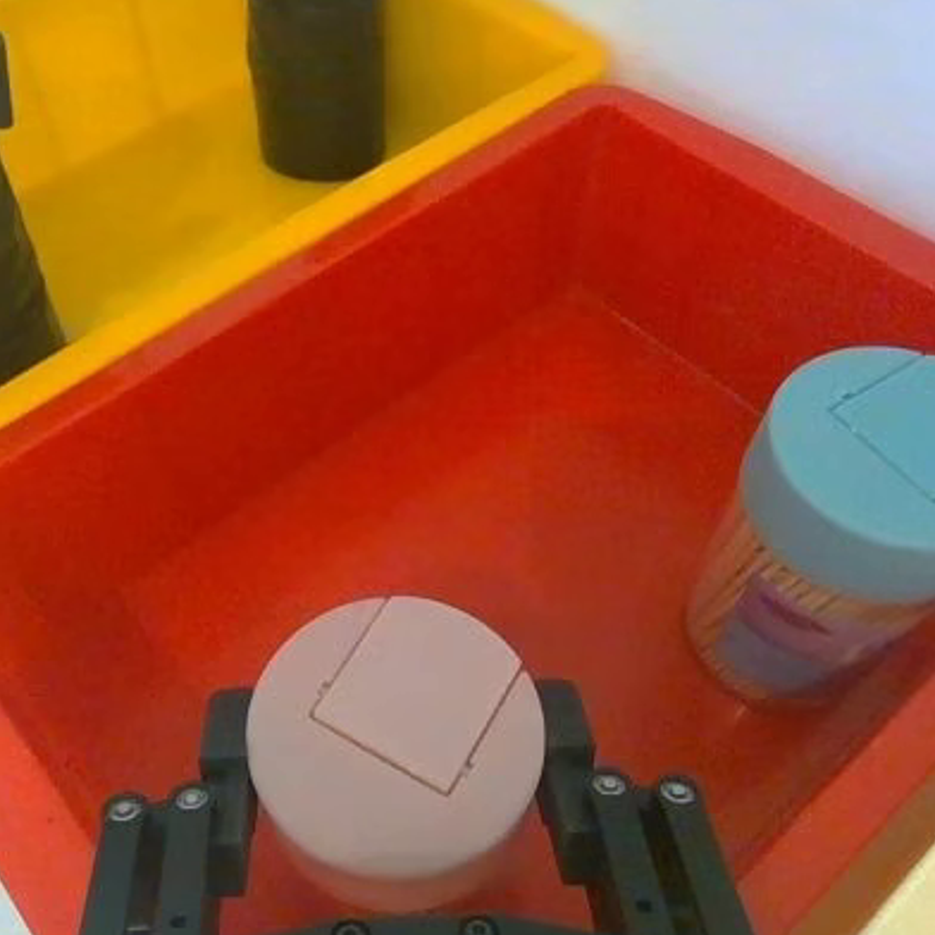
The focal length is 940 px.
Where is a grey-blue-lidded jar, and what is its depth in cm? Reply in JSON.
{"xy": [890, 473], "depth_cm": 17.3}
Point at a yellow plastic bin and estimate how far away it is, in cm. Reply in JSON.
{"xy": [153, 206], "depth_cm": 35.5}
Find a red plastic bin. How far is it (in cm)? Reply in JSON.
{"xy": [487, 404], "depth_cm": 29.4}
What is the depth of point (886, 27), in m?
0.223
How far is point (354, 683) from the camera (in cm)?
16.1
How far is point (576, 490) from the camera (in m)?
0.277
